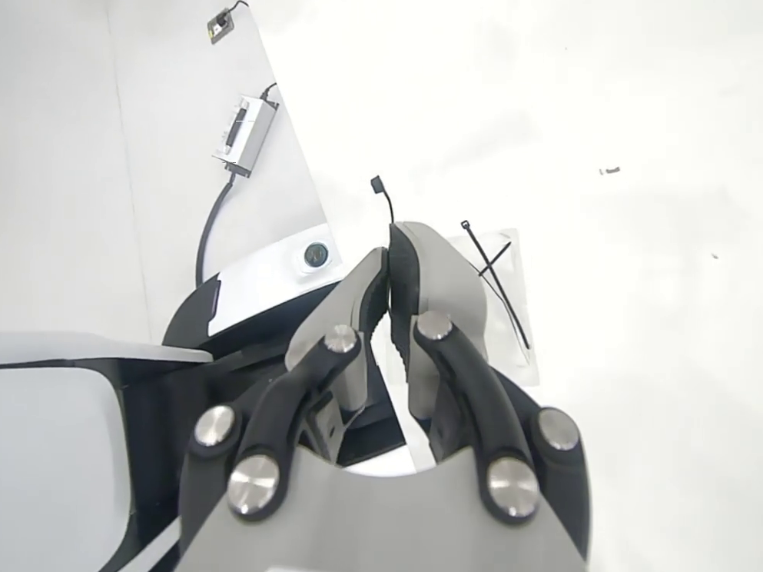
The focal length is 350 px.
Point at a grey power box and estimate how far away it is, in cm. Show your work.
Location: (251, 120)
Edge pixels: (230, 168), (260, 97)
Span in pixels = √((260 − 230)² + (168 − 97)²) = 77 px
Physical span ≈ 26.9 cm
Depth = focal length × physical span ÷ span in pixels = 350 × 26.9 ÷ 77 = 122.3 cm
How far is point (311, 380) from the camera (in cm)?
7.6
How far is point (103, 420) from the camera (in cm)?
26.1
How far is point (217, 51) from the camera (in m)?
1.42
